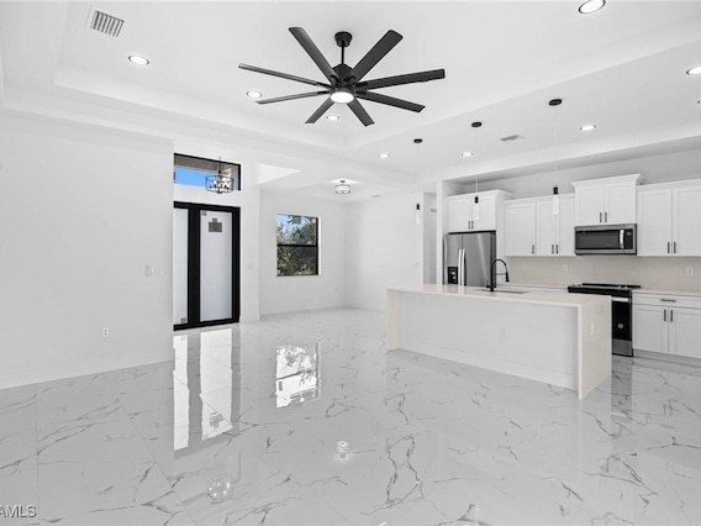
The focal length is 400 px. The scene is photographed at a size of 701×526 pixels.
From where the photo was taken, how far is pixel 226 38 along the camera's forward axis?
3.16 meters

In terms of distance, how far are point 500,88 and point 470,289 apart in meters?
2.25

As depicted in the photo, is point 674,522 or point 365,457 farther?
point 365,457

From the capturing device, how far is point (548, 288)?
18.8 ft

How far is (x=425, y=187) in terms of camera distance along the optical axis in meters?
7.54

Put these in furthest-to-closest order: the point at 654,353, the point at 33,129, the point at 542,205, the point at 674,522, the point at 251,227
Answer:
the point at 251,227, the point at 542,205, the point at 654,353, the point at 33,129, the point at 674,522

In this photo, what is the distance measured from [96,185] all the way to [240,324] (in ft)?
12.4

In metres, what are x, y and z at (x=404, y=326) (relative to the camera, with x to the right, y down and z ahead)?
(0.73, 0.86, 5.48)

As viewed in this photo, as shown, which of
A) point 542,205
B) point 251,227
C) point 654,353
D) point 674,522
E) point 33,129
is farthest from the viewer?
point 251,227

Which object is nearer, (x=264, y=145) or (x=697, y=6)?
(x=697, y=6)

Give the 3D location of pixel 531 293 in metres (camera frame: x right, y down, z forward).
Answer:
(2.00, 0.33, 4.49)

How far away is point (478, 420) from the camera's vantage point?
312cm

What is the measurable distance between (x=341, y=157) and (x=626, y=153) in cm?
377

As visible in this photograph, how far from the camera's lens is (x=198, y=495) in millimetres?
2143

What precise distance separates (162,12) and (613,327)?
5.93 meters

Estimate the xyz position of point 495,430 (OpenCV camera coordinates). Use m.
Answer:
(1.06, 1.22, 2.95)

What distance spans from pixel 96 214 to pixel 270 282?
14.6 feet

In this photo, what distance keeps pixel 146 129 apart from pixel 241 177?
138 inches

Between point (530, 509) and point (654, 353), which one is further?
point (654, 353)

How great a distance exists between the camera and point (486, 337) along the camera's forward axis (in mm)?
4594

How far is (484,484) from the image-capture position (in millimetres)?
2262

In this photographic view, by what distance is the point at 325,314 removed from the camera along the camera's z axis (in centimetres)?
874

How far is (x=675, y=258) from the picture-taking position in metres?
5.23
